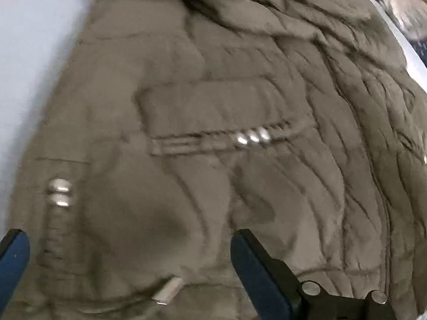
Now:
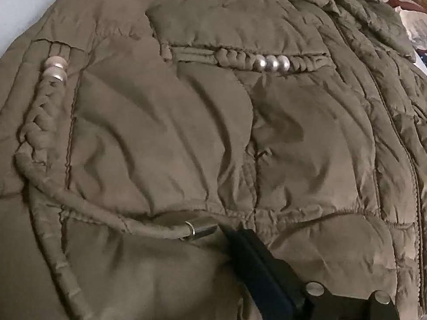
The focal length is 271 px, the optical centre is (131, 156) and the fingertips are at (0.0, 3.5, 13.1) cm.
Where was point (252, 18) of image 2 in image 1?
[234, 87]
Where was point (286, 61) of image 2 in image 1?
[264, 133]
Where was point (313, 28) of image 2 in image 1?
[296, 76]
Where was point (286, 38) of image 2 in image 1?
[266, 105]
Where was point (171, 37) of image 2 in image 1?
[157, 129]
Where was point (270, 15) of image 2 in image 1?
[252, 76]
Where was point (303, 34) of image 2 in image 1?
[284, 94]
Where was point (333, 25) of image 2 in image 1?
[319, 59]
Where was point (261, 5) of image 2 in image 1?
[245, 61]
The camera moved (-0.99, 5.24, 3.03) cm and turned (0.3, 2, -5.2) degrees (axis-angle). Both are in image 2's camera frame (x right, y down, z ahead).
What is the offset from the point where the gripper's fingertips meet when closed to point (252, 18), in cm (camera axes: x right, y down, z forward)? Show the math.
Match in image 1: (234, 87)
Lens distortion: too large to triangulate
Estimated depth ≈ 15.6 cm
Right of the camera ≈ 8.4 cm
Down from the camera ≈ -9.5 cm
From the fingertips = (right, down, depth) - fingertips = (8.4, -9.5, 15.6) - (0.0, 3.5, 13.1) = (8.4, -13.0, 2.5) cm
Between the fingers? no
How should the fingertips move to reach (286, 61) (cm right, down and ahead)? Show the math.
Match in image 1: (264, 133)
Lens distortion: too large to triangulate
Estimated depth ≈ 14.0 cm
Right of the camera ≈ 9.6 cm
Down from the camera ≈ -5.9 cm
From the fingertips = (right, down, depth) - fingertips = (9.6, -5.9, 14.0) - (0.0, 3.5, 13.1) = (9.6, -9.4, 0.9) cm
Between the fingers? no
